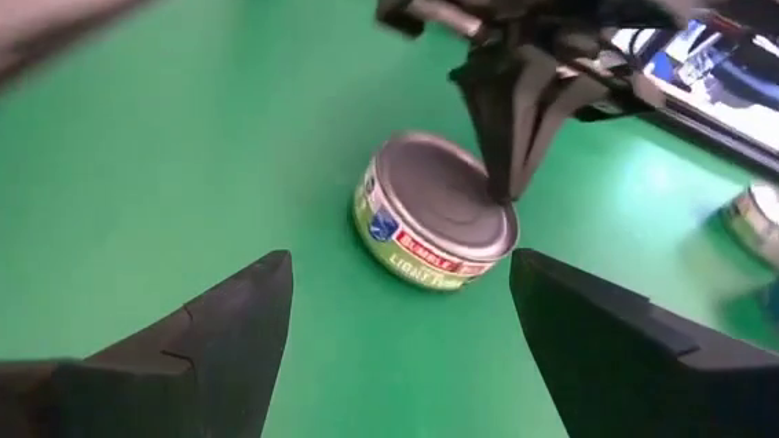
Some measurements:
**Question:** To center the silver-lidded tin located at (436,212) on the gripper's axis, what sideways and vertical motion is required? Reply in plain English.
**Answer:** To line the gripper up with the silver-lidded tin located at (436,212) in its own frame, it should move 2.2 cm to the right and 2.8 cm down.

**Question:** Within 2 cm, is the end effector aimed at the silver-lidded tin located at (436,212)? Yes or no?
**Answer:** No

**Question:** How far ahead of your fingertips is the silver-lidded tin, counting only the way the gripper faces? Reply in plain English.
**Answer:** The forward offset of the silver-lidded tin from the gripper's fingertips along the gripper's axis is 10.0 cm.

